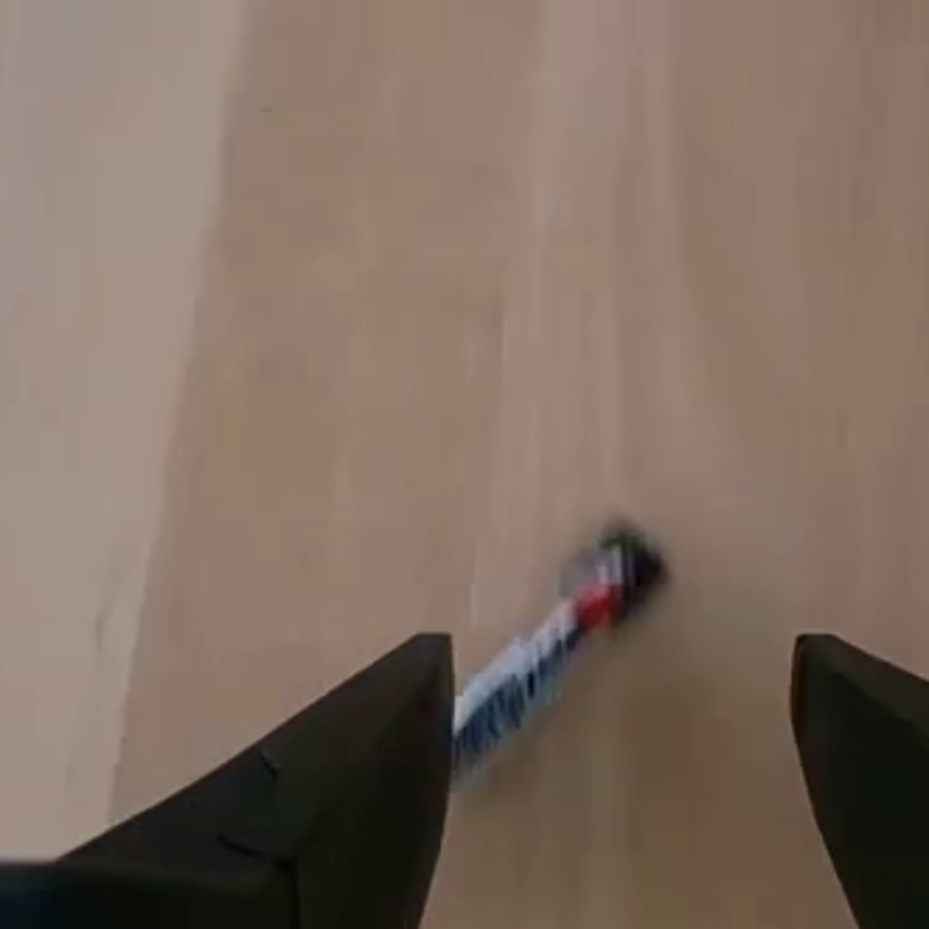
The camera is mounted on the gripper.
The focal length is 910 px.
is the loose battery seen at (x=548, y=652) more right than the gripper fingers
No
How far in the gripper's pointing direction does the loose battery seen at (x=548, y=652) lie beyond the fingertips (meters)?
0.019
